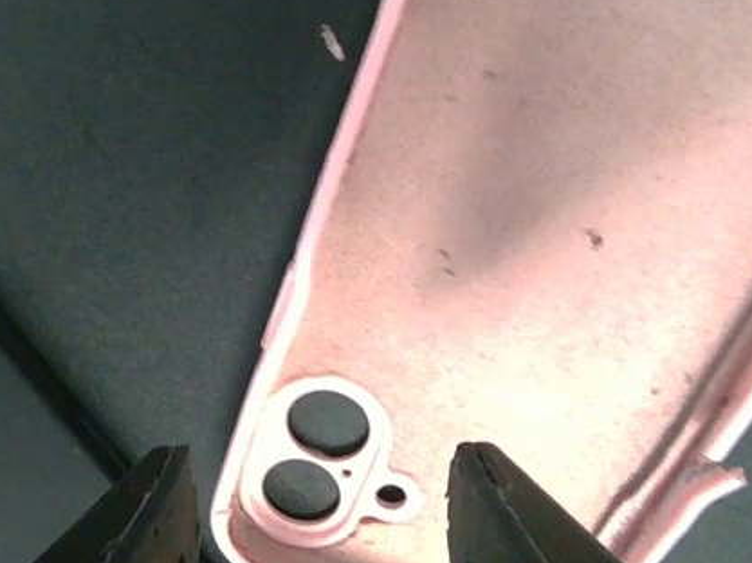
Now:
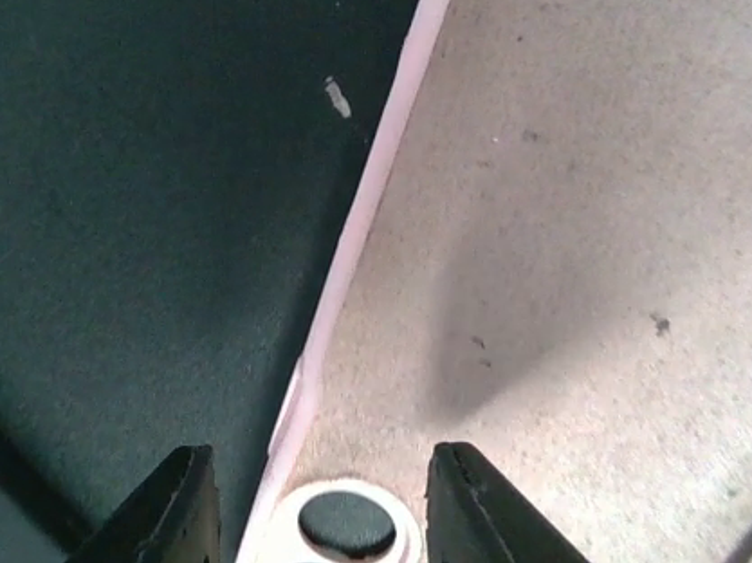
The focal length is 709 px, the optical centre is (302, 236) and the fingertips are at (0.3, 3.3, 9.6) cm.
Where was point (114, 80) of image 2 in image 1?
[145, 26]
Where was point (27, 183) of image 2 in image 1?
[66, 114]
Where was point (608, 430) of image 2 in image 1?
[551, 333]
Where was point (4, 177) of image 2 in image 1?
[45, 110]
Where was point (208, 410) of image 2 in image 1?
[210, 319]
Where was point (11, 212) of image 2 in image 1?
[50, 139]
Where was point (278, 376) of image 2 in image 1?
[272, 284]
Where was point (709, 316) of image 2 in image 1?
[635, 233]
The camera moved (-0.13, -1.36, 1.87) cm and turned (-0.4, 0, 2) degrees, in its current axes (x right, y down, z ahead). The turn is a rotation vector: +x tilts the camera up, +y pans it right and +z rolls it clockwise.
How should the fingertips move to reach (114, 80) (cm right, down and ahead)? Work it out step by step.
In image 1: (145, 26)
Lens distortion: small
Without the rotation = (145, 26) rotated by (0.4, 0, -2) degrees = (137, 26)
Disparity in y = 26 - 80 = -54 px
Pixels from centre = 26 - 236 = -210 px
Depth = (focal length × move down - pixels from centre × move ahead) / disparity = (709 × (-1.36) - (-210) × 1.87) / (-54) = (-964.24 - (-392.7)) / (-54) = -571.54 / (-54) = 10.6 cm
Right of the camera = (x - centre x) × depth / focal length = (114 - 302) × 10.6 / 709 = -2.8 cm
Down from the camera = (y - centre y) × depth / focal length = (80 - 236) × 10.6 / 709 = -2.3 cm
Offset = (right, down, depth) - fingertips = (-2.8, -2.3, 10.6) - (0.3, 3.3, 9.6) = (-3.1, -5.6, 1.0) cm
Between the fingers? no
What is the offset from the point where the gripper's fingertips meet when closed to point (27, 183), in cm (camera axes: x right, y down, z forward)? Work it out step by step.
In image 1: (66, 114)
Lens distortion: small
Without the rotation = (66, 114) rotated by (0.4, 0, -2) degrees = (62, 117)
Disparity in y = 117 - 183 = -66 px
Pixels from centre = 117 - 236 = -119 px
Depth = (focal length × move down - pixels from centre × move ahead) / disparity = (709 × (-1.36) - (-119) × 1.87) / (-66) = (-964.24 - (-222.53)) / (-66) = -741.71 / (-66) = 11.2 cm
Right of the camera = (x - centre x) × depth / focal length = (27 - 302) × 11.2 / 709 = -4.3 cm
Down from the camera = (y - centre y) × depth / focal length = (183 - 236) × 11.2 / 709 = -0.8 cm
Offset = (right, down, depth) - fingertips = (-4.3, -0.8, 11.2) - (0.3, 3.3, 9.6) = (-4.6, -4.1, 1.6) cm
Between the fingers? no
